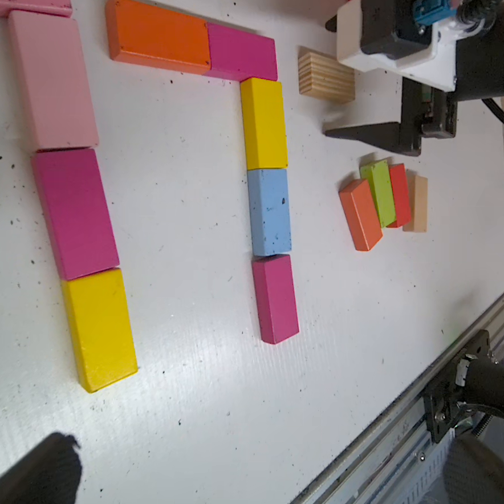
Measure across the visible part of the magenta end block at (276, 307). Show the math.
Real size ≈ 6.1 cm
Edges: (270, 257), (281, 341)
Size in pixels = √((281 − 270)² + (341 − 257)²) = 85 px
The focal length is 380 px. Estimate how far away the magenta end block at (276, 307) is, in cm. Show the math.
Depth = focal length × real size ÷ size in pixels = 380 × 6.1 ÷ 85 = 27.3 cm
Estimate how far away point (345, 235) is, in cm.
36.6
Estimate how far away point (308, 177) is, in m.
0.331
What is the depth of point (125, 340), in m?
0.212
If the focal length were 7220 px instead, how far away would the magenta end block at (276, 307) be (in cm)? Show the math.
Depth = focal length × real size ÷ size in pixels = 7220 × 6.1 ÷ 85 = 518.1 cm
